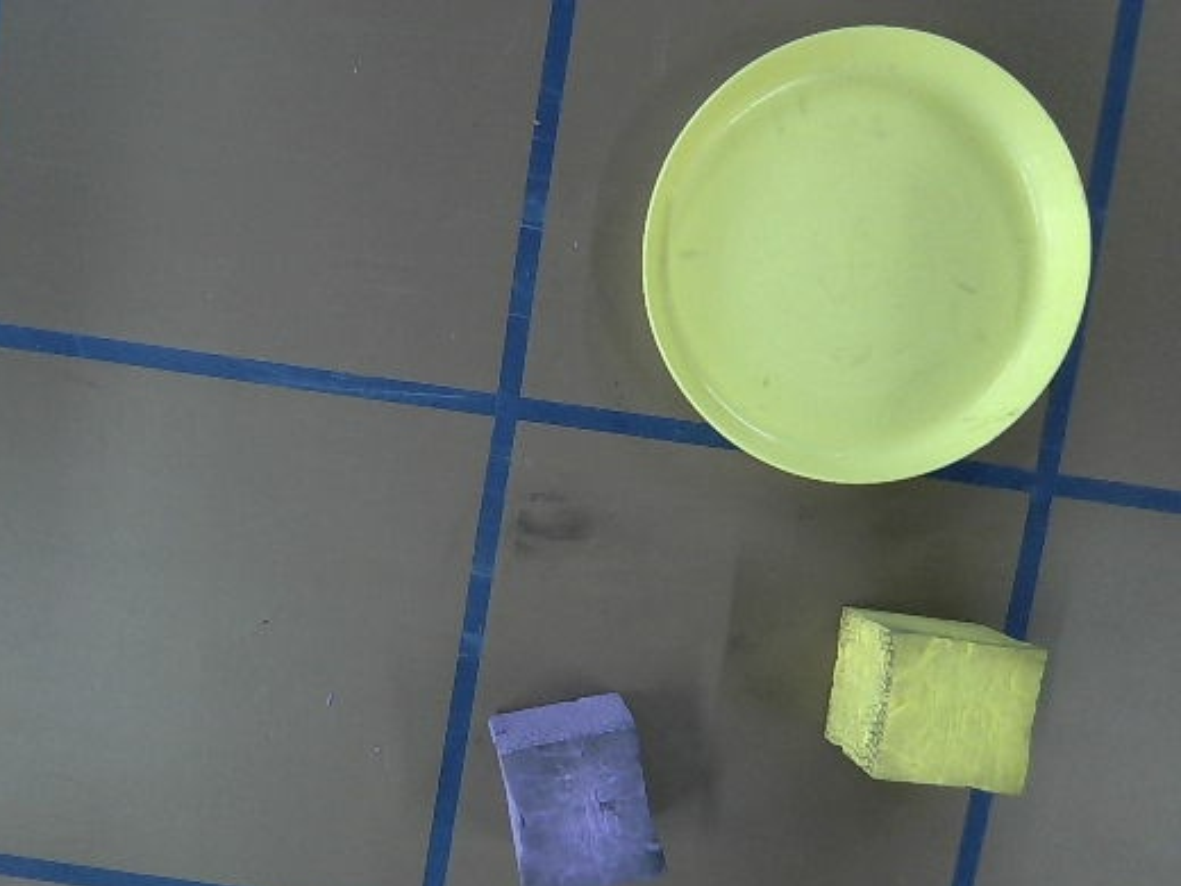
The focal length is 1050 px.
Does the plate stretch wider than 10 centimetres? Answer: Yes
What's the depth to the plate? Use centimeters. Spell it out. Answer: Forty-five centimetres
